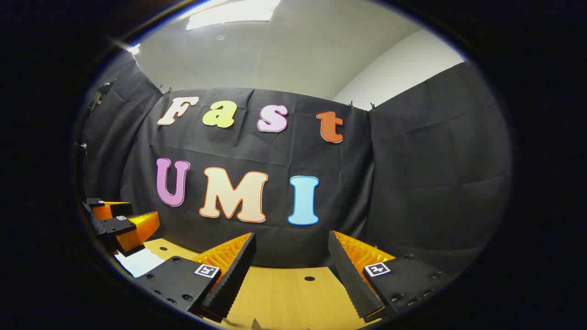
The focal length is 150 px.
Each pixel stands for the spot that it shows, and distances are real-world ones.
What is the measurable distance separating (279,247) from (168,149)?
0.956 m

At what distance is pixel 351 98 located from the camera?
185.4 centimetres

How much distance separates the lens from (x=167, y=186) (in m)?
0.622

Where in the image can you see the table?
(285, 293)

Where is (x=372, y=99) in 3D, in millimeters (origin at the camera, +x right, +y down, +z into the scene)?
(950, -952, 1401)

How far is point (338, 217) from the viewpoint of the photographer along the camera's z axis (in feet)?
2.663

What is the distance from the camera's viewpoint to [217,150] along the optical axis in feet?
2.487

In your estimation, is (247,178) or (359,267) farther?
(247,178)

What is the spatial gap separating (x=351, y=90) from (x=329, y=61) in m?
0.654

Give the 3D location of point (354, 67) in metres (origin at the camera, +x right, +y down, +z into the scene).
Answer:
(0.974, -1.836, 1.660)

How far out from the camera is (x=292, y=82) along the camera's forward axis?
222.0cm

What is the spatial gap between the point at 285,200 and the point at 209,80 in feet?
9.632

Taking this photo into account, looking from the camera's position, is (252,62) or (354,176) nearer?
(354,176)

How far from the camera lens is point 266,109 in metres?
0.916

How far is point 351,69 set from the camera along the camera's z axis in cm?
172.6

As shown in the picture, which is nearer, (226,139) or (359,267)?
(359,267)

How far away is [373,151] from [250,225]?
1005 millimetres

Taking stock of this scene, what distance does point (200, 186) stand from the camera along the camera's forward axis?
67.0cm
